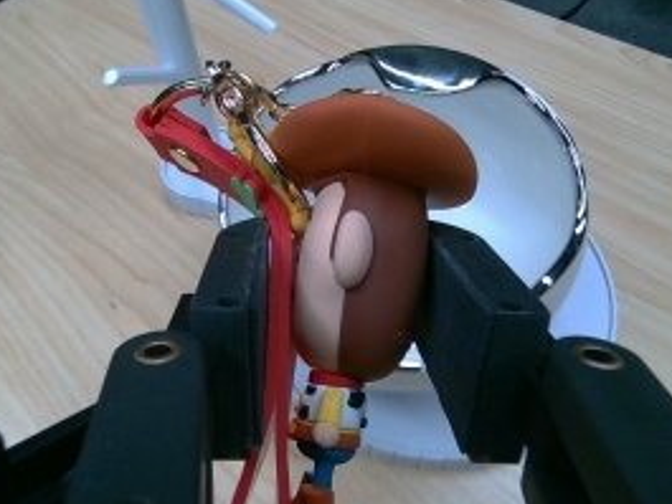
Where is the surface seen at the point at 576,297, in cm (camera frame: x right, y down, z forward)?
(10.9, 2.1, 25.9)

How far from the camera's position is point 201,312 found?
7.2cm

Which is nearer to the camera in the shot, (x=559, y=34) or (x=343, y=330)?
(x=343, y=330)

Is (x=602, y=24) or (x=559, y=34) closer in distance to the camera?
(x=559, y=34)

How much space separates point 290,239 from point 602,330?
199 millimetres

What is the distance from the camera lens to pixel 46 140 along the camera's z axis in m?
0.358

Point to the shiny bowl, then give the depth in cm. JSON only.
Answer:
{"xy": [526, 122], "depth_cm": 20.4}

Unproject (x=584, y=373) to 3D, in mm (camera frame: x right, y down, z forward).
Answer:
(30, 15, 68)

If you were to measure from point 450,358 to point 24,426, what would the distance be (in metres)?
0.240

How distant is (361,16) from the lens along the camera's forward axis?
1.357 feet

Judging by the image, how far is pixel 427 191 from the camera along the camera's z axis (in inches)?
3.78

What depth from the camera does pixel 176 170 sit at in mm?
317

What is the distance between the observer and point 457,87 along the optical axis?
0.630 ft

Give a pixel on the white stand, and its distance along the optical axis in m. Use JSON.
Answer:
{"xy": [163, 21], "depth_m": 0.235}

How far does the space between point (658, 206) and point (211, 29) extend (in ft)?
1.066

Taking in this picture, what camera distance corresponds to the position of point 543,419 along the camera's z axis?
2.84 inches

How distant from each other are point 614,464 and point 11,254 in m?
0.331

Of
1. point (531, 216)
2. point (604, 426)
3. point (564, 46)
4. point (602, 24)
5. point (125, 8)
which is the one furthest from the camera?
point (602, 24)

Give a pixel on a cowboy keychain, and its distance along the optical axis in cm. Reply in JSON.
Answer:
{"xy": [361, 259], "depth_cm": 8.8}

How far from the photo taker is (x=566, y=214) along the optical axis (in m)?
0.192
